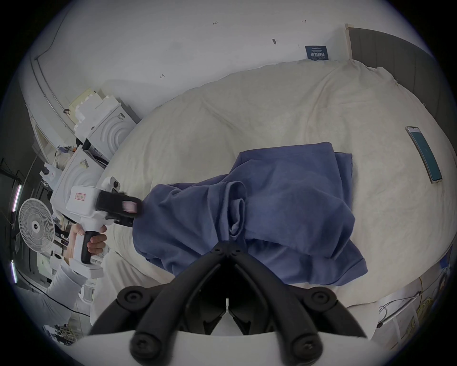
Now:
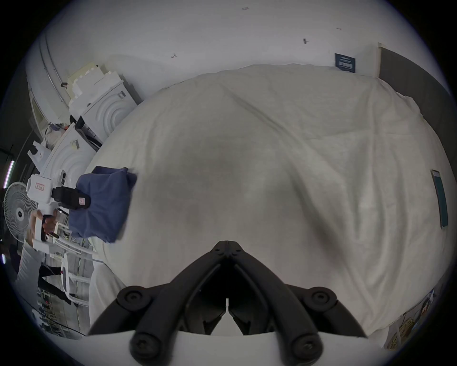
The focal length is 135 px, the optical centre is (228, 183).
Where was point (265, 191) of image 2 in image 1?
[214, 168]
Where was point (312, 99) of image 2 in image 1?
[266, 95]
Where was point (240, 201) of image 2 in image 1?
[198, 177]
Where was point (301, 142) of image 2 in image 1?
[245, 131]
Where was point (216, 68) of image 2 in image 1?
[200, 82]
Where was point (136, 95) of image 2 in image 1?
[134, 116]
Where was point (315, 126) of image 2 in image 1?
[260, 116]
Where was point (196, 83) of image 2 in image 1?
[182, 99]
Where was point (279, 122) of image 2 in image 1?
[232, 120]
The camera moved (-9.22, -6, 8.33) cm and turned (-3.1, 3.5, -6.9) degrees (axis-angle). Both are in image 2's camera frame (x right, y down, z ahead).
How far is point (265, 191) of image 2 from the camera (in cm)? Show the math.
Match in image 1: (214, 168)
Lens distortion: small
Without the rotation = (214, 168) rotated by (3.1, -3.5, 6.9) degrees = (208, 158)
Shift in x = 208 - 265 = -57 px
Pixels from centre = 208 - 228 = -20 px
Depth = (focal length * move right - pixels from centre * move ahead) / shift = (135 * (-9.22) - (-20) * 8.33) / (-57) = (-1244.7 - (-166.6)) / (-57) = -1078.1 / (-57) = 18.9 cm
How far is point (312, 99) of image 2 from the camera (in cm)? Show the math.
Match in image 1: (266, 95)
Lens distortion: too large to triangulate
Estimated depth ~ 27.3 cm
